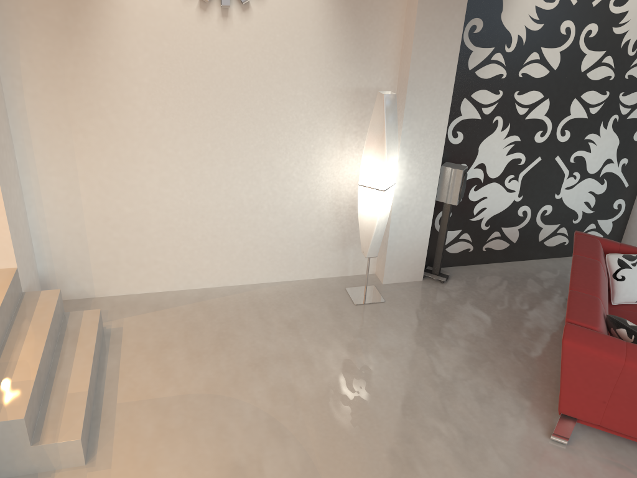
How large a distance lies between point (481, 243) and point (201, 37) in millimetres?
3228

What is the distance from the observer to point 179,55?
3969 mm

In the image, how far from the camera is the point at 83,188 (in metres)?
4.21

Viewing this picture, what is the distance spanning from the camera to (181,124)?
4188 millimetres

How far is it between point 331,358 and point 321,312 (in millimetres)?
616

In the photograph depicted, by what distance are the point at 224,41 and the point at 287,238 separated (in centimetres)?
171

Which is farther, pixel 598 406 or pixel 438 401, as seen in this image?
pixel 438 401

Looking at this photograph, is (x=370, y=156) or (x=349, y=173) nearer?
(x=370, y=156)

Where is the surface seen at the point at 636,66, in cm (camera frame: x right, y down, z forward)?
(288, -156, 500)

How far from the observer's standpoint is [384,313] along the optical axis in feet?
15.3

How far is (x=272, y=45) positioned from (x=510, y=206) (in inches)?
109

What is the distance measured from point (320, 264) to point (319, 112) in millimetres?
1406

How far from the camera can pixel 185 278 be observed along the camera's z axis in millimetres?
4774

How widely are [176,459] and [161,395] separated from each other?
0.56 metres

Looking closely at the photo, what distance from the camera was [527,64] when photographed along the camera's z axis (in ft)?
15.4

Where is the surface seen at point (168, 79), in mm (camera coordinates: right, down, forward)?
(-1094, -1162, 4019)

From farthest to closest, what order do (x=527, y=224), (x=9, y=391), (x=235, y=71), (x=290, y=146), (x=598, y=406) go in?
1. (x=527, y=224)
2. (x=290, y=146)
3. (x=235, y=71)
4. (x=598, y=406)
5. (x=9, y=391)

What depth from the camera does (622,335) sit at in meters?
3.44

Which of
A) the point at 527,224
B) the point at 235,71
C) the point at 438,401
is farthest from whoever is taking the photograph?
the point at 527,224

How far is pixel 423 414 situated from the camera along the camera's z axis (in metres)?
3.61

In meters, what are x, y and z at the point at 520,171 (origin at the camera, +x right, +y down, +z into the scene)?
(1.90, -0.63, 5.18)

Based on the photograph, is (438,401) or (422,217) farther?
(422,217)

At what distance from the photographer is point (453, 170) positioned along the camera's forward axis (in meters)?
4.72
